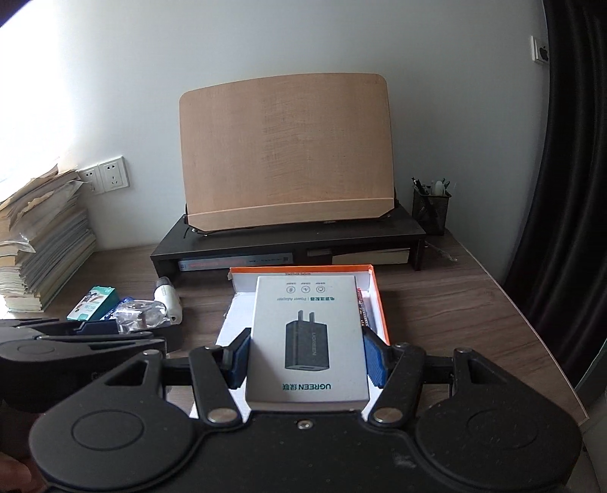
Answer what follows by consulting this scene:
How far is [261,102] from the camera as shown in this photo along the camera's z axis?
43.9 centimetres

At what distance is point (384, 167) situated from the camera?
1.565 ft

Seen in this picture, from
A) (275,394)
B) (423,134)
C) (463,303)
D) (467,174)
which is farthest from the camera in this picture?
(467,174)

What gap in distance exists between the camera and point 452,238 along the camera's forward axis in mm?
583

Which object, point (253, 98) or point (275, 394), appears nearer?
point (275, 394)

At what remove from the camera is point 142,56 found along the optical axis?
1.424ft

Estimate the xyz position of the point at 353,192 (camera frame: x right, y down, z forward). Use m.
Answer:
(0.087, -0.131, 0.492)

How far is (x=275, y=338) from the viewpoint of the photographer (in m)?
0.12

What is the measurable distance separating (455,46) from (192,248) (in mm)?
727

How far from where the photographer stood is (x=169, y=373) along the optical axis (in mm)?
82

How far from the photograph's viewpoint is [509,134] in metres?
0.54

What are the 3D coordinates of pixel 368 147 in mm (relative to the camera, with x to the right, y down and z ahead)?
(113, -210, 466)

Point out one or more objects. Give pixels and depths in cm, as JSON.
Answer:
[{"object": "white charger box", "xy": [307, 338], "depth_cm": 12.4}]

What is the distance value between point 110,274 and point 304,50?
0.67m

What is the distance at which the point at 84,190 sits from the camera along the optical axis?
0.58m

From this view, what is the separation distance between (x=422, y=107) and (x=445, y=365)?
24.80 inches

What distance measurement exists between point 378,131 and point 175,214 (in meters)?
0.51

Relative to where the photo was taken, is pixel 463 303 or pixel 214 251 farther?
pixel 214 251
